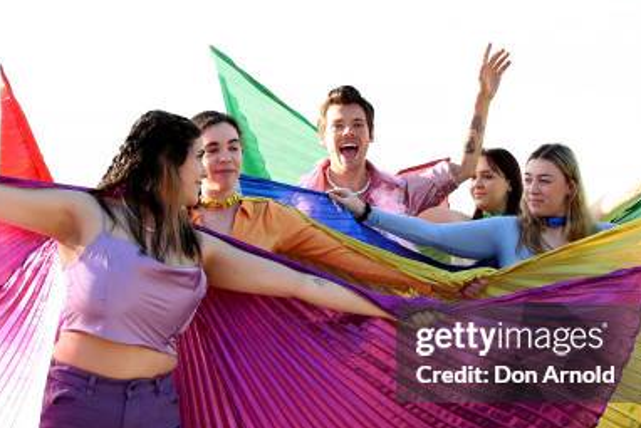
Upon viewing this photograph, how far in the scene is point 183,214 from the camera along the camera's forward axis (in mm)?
2996

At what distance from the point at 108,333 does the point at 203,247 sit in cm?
42

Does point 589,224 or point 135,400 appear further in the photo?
point 589,224

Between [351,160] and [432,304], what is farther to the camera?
[351,160]

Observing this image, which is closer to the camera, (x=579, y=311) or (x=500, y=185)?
(x=579, y=311)

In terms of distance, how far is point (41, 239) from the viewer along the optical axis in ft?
10.7

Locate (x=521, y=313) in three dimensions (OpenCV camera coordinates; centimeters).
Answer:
(60, 30, 354)

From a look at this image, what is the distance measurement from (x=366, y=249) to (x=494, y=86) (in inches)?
48.0

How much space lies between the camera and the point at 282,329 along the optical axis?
351 centimetres

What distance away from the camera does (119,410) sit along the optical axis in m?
2.75

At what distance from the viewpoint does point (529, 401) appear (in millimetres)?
3473

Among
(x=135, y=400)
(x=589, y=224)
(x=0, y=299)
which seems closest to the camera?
(x=135, y=400)

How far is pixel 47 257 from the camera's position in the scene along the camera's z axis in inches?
128

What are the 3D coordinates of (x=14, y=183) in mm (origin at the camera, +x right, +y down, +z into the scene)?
(-764, -75, 2931)

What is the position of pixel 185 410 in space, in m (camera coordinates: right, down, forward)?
(-0.40, 0.58, 3.44)

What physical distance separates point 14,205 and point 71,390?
48cm

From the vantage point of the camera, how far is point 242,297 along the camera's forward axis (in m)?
3.43

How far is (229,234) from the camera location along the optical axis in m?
3.63

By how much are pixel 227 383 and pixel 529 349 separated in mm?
906

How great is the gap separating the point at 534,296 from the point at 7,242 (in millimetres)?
1554

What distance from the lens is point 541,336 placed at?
11.6 ft

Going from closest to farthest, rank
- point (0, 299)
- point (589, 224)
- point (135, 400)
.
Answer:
point (135, 400), point (0, 299), point (589, 224)

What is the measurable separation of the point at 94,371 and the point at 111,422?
0.42 ft
